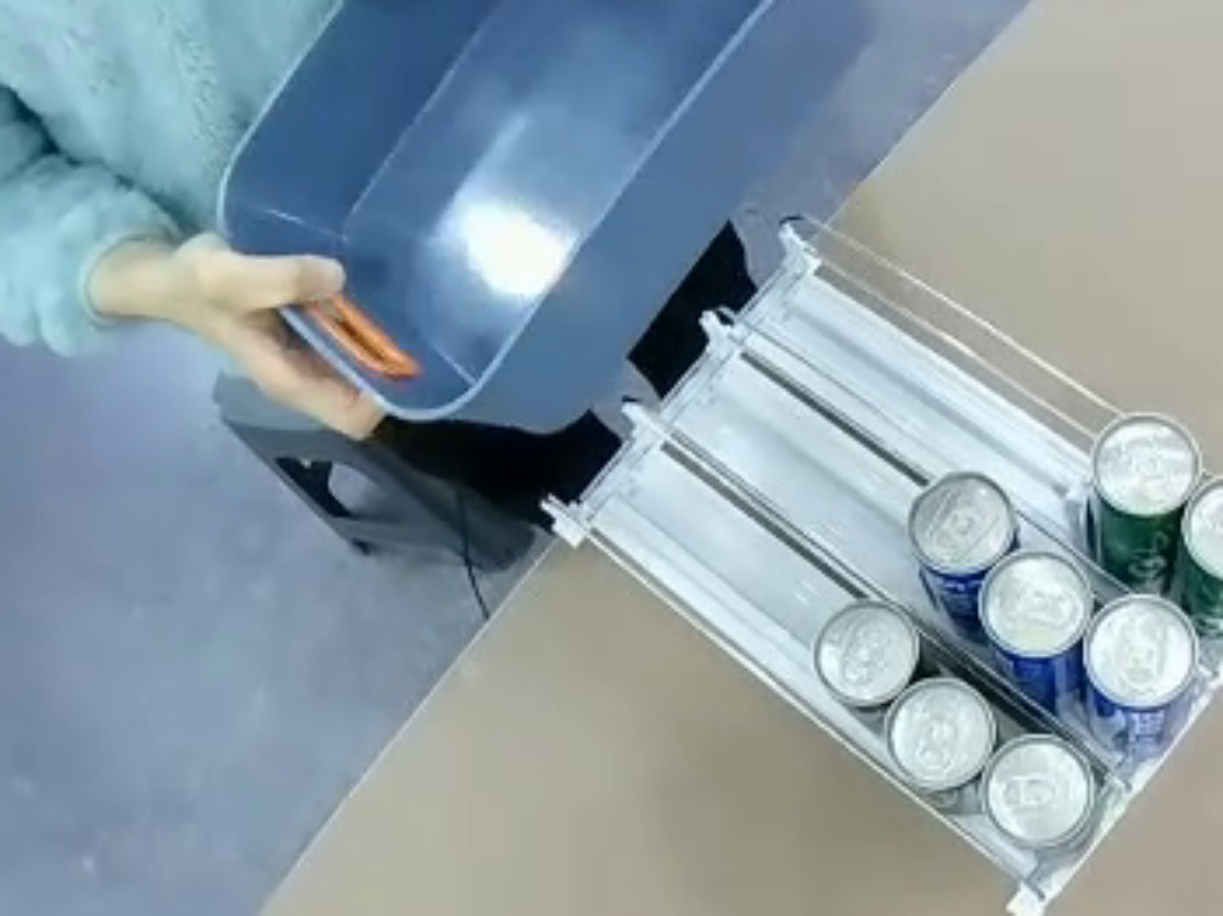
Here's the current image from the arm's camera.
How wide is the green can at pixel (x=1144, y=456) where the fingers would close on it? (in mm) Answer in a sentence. The green can at pixel (x=1144, y=456) is roughly 44 millimetres across.
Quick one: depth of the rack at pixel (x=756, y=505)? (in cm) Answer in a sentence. In camera coordinates, the rack at pixel (x=756, y=505) has a depth of 75.6 centimetres.
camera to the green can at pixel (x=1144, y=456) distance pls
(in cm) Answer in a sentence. The distance from the camera to the green can at pixel (x=1144, y=456) is 56.7 centimetres.
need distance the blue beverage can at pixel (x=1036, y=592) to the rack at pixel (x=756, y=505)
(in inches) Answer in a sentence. In the real scene, the blue beverage can at pixel (x=1036, y=592) and the rack at pixel (x=756, y=505) are separated by 9.6 inches, point to point.
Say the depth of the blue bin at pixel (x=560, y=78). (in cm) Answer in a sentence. The blue bin at pixel (x=560, y=78) sits 64.0 centimetres from the camera.
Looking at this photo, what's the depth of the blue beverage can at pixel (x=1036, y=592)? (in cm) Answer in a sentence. The blue beverage can at pixel (x=1036, y=592) appears at a camera distance of 56.1 centimetres.
